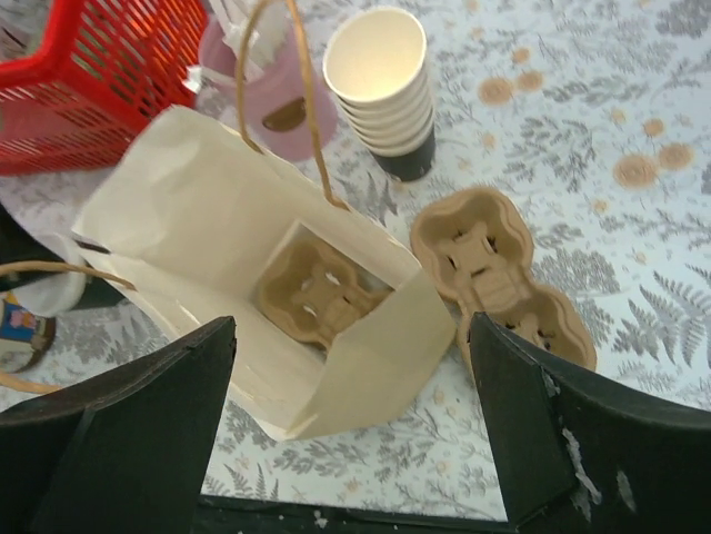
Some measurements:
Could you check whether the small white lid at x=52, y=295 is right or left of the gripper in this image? Left
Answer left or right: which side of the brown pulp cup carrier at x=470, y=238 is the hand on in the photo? Left
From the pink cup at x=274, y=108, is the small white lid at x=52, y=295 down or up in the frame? Down
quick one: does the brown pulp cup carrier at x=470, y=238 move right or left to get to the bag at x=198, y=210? Left
